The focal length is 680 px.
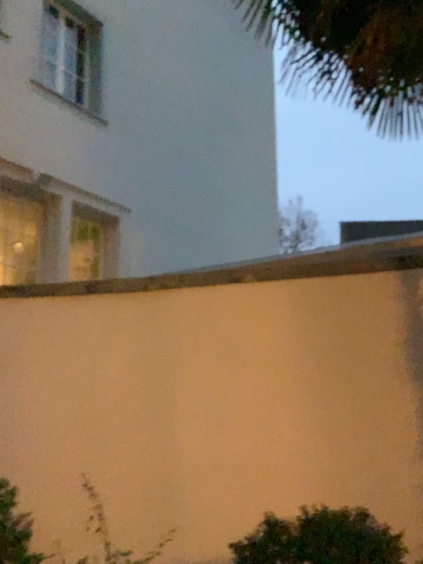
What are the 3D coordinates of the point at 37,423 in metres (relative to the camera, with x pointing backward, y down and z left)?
(-4.58, 0.94, 1.15)

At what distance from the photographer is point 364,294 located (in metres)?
4.10

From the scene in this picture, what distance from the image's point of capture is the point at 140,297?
4.56 m

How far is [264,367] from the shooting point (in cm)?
423

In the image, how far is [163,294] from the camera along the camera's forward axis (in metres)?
4.51

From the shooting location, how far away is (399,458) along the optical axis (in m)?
3.84

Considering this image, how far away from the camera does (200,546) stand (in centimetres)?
400

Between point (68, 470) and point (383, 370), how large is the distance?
6.85ft

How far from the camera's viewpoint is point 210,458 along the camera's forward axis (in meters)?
4.19

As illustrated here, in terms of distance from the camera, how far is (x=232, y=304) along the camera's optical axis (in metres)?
4.36

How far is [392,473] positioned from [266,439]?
0.76 metres

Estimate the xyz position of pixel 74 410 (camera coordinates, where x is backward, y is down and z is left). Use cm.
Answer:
(-454, 85, 90)

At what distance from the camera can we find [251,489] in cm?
405

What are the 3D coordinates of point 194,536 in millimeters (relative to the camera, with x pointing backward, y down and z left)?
(-4022, 1490, 96)

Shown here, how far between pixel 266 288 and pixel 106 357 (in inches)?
46.6
